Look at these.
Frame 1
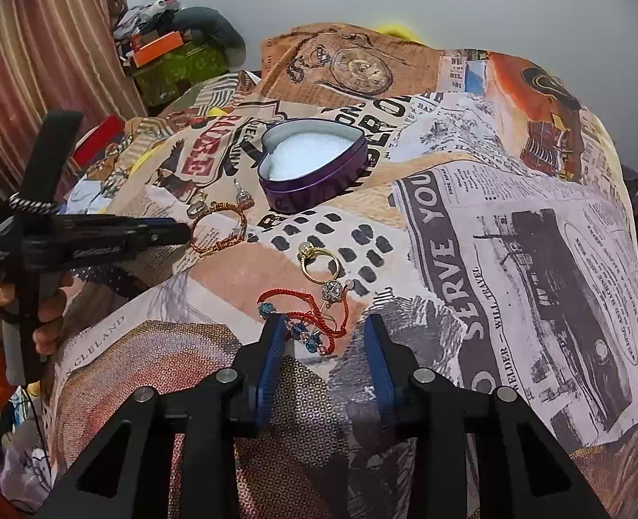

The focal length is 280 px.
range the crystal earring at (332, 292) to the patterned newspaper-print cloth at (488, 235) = 112 millimetres
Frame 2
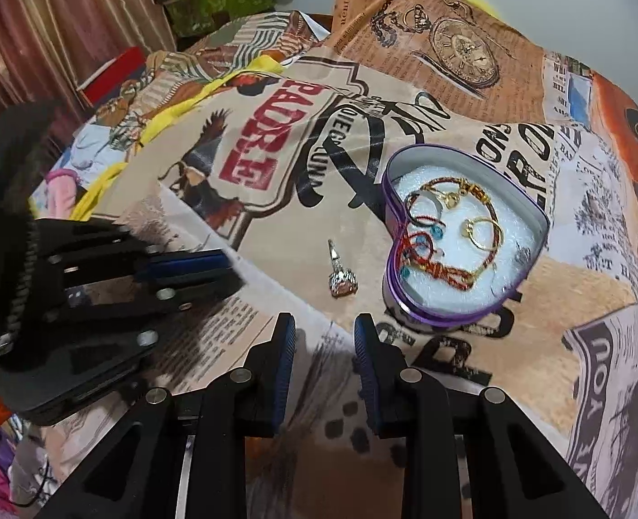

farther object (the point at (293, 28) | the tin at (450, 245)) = the point at (293, 28)
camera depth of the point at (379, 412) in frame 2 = 70 millimetres
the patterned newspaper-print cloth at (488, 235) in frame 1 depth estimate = 161 millimetres
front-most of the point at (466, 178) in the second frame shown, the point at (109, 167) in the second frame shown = the point at (466, 178) in the second frame shown
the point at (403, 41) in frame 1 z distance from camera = 525 millimetres
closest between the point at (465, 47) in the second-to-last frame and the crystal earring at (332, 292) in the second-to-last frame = the crystal earring at (332, 292) in the second-to-last frame
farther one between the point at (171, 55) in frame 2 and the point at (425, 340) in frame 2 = the point at (171, 55) in frame 2
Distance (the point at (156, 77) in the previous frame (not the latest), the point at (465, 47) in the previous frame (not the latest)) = 1610 millimetres
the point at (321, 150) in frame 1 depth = 238 millimetres
